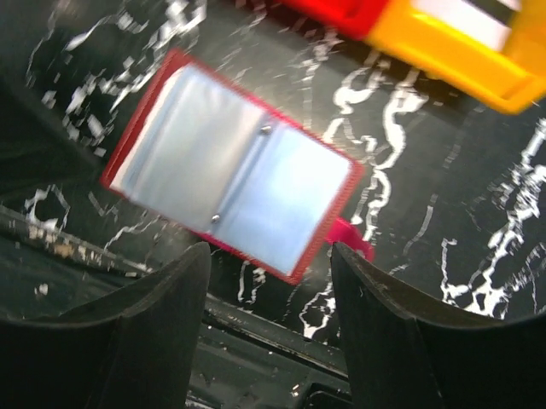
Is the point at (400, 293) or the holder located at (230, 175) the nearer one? the point at (400, 293)
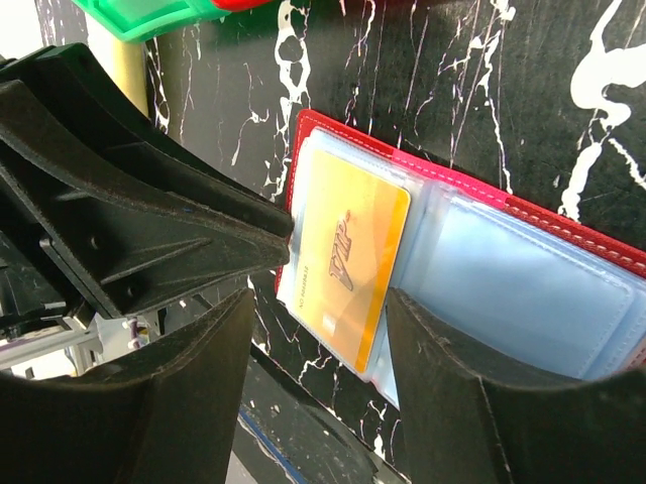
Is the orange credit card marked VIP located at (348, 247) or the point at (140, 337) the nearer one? the orange credit card marked VIP located at (348, 247)
